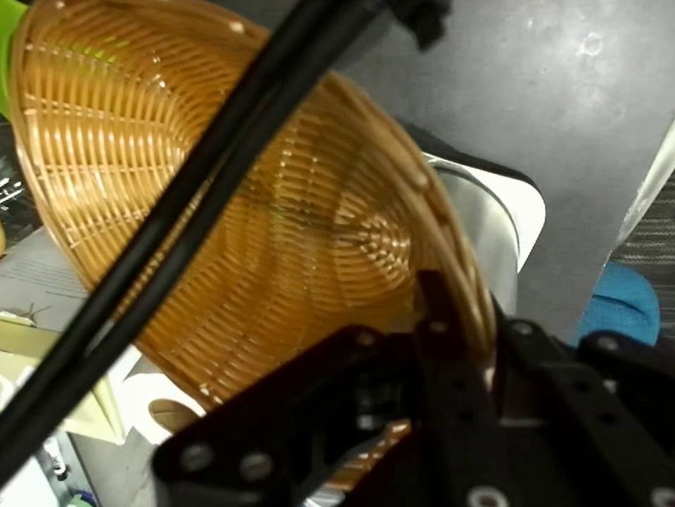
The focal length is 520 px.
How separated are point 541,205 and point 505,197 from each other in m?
0.030

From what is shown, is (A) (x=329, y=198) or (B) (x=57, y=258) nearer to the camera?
(A) (x=329, y=198)

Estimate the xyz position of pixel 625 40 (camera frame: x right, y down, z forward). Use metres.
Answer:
(0.190, -0.140, 0.332)

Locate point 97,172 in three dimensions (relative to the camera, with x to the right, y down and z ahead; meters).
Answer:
(-0.104, -0.035, 0.230)

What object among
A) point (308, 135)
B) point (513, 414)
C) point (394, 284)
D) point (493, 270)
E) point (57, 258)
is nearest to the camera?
point (513, 414)

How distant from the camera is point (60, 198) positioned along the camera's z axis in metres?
0.226

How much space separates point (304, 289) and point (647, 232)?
1440 millimetres

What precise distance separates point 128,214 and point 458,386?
0.198 metres

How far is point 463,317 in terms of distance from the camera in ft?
0.422

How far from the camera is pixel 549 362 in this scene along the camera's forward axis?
0.104 metres

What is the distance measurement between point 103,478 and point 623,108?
104.3cm

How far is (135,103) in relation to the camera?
214mm

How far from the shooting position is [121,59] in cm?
19.6

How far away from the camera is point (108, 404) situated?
438 millimetres

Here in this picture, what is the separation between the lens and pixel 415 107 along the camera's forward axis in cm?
39.2

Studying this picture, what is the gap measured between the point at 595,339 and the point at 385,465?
64 millimetres

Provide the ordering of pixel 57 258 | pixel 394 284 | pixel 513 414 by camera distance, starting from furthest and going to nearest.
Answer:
pixel 57 258 → pixel 394 284 → pixel 513 414

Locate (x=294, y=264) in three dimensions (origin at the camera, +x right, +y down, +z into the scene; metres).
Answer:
(-0.020, 0.005, 0.245)

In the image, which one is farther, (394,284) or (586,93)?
(586,93)

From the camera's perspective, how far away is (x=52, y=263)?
1.675 ft

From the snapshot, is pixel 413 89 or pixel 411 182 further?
pixel 413 89

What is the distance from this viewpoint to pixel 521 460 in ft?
0.280

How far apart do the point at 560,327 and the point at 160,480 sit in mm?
469
